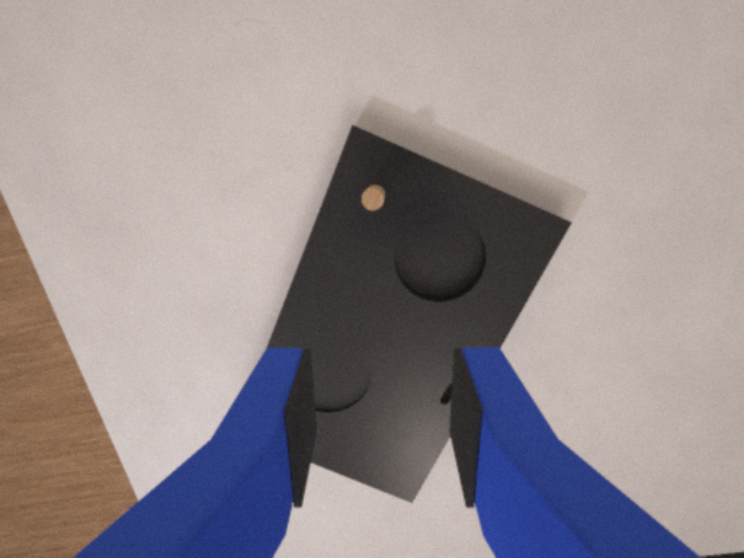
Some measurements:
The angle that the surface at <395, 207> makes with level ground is 0 degrees.
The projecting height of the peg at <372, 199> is 2 cm.
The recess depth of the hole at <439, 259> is 1 cm.
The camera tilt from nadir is 17 degrees.
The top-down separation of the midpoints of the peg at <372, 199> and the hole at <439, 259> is 5 cm.
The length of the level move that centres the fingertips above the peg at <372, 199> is 4 cm.
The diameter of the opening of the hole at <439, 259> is 5 cm.
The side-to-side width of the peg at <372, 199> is 1 cm.
